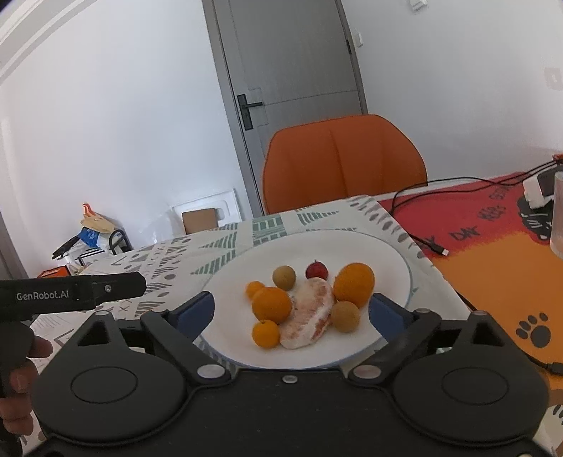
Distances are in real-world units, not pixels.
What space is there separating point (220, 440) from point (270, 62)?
172.6cm

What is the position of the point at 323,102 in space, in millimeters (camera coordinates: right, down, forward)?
(256, -788, 1511)

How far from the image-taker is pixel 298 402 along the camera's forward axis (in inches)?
1.84

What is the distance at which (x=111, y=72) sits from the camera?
1.308 m

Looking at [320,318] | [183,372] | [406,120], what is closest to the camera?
[183,372]

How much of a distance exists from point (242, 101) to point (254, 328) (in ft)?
5.092

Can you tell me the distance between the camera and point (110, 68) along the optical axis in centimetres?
129.6

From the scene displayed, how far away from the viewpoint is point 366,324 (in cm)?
19.9

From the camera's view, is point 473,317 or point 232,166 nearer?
point 473,317

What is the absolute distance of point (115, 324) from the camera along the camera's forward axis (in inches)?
2.86

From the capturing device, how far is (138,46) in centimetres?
126.5

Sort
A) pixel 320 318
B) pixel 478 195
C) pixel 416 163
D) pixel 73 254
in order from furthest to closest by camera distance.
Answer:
pixel 73 254 → pixel 416 163 → pixel 478 195 → pixel 320 318

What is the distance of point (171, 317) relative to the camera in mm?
95

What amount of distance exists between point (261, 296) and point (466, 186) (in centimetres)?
47.9

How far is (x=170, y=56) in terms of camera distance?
4.362 ft

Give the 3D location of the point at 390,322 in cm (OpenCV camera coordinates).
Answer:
(4.7, 4.1, 10.3)

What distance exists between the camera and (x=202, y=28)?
4.183 feet

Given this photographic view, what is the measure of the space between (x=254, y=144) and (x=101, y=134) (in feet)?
3.645

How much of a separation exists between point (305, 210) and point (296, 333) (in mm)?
321

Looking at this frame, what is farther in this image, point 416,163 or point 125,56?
point 125,56

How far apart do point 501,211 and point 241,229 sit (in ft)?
1.536

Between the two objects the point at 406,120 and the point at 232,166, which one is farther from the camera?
the point at 232,166

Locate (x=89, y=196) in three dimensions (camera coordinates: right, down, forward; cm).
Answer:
(-145.8, -24.6, 162.2)
